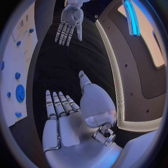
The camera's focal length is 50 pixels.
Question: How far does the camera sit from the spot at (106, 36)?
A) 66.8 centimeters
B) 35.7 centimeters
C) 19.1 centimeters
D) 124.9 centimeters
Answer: D

